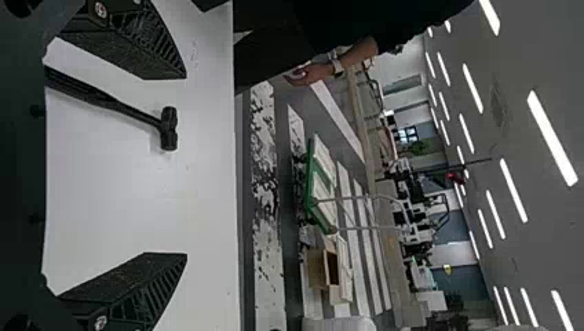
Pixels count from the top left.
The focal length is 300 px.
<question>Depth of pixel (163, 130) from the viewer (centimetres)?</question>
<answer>~46.0 centimetres</answer>
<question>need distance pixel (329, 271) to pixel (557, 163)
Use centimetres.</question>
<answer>~314.5 centimetres</answer>
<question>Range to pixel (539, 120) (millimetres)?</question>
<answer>~3808 millimetres</answer>
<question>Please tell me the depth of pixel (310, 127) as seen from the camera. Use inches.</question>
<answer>~152.2 inches</answer>
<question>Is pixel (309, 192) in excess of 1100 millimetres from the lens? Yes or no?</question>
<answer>yes</answer>
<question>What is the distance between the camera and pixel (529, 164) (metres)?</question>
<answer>~4.577 metres</answer>
